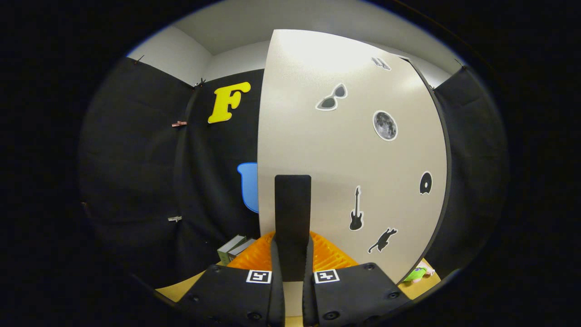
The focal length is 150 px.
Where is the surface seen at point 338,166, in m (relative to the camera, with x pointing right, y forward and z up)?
(0.052, 0.153, 0.001)

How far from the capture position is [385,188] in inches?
5.82

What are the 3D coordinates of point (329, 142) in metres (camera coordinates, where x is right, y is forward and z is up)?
(0.042, 0.154, 0.030)

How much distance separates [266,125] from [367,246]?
0.22m

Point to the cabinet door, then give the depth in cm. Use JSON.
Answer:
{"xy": [345, 159], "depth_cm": 15.2}

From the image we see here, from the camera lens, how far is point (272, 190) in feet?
0.49

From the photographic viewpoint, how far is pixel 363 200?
5.91 inches

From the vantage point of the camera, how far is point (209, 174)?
0.77 meters

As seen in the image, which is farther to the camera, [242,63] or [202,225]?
[242,63]

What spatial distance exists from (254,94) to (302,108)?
2.508 feet

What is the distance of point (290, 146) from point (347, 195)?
3.49 inches

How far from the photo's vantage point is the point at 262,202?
14.9 centimetres

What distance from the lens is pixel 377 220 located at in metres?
0.15

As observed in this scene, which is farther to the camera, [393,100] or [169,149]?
[169,149]

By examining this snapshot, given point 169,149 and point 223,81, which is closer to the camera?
point 169,149

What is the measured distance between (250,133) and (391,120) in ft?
2.31

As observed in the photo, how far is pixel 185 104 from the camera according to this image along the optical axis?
2.606 feet

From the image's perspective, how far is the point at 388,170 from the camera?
5.80 inches
